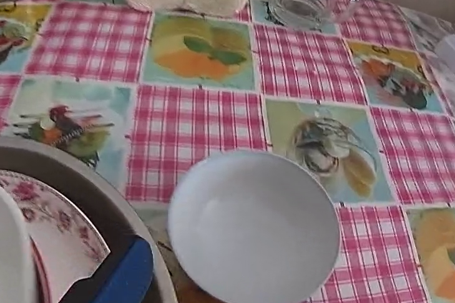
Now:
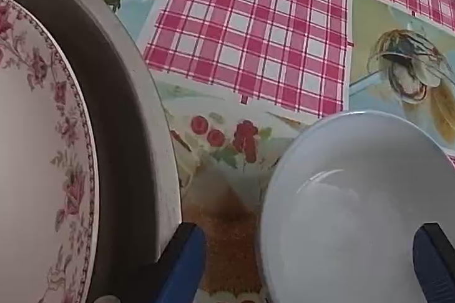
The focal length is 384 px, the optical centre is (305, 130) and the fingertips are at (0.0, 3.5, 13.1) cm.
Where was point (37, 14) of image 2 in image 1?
[51, 184]
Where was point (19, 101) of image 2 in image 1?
[57, 242]
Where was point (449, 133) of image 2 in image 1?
[364, 189]
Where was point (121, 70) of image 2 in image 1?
[116, 210]
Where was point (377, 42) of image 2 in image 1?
[292, 136]
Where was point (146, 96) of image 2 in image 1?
[136, 223]
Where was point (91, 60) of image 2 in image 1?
[95, 209]
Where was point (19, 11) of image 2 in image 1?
[41, 185]
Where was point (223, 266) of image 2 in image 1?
out of view
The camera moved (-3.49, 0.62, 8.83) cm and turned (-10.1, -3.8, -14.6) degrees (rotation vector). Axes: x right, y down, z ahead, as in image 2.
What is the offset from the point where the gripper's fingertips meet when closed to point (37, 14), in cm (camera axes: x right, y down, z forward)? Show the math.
In image 1: (51, 184)
Lens distortion: too large to triangulate
Estimated depth ≈ 12.2 cm
Right of the camera ≈ -10.9 cm
Down from the camera ≈ -4.7 cm
From the fingertips = (right, down, depth) - fingertips = (-10.9, -4.7, 12.2) - (0.0, 3.5, 13.1) = (-10.9, -8.2, -0.9) cm
Between the fingers? no
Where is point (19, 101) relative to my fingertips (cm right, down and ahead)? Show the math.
In image 1: (57, 242)
Lens distortion: too large to triangulate
Estimated depth ≈ 12.4 cm
Right of the camera ≈ -11.7 cm
Down from the camera ≈ -1.2 cm
From the fingertips = (right, down, depth) - fingertips = (-11.7, -1.2, 12.4) - (0.0, 3.5, 13.1) = (-11.7, -4.7, -0.7) cm
Between the fingers? no
